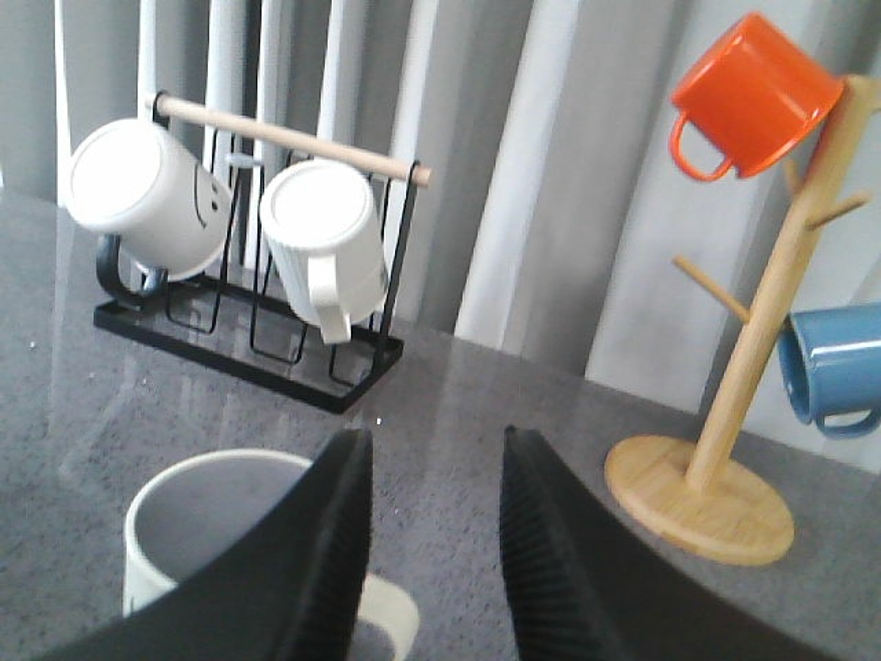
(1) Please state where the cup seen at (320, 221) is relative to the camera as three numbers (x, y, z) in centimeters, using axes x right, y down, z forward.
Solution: (-8.6, -6.6, 46.5)
